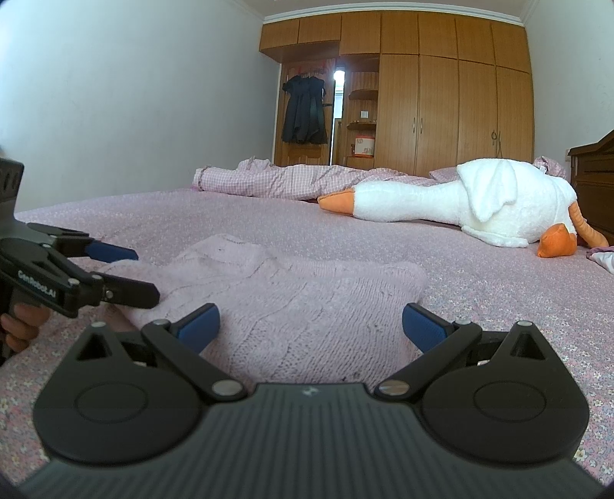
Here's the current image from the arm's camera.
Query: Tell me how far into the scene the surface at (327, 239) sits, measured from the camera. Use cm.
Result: 58.0
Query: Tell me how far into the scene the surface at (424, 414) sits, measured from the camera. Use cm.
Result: 4.9
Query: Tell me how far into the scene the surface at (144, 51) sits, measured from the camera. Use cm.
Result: 182.7
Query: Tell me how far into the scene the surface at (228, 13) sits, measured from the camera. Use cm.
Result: 254.7
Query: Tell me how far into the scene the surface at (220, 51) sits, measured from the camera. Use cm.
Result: 268.5
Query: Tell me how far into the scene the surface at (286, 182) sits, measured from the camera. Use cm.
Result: 115.9
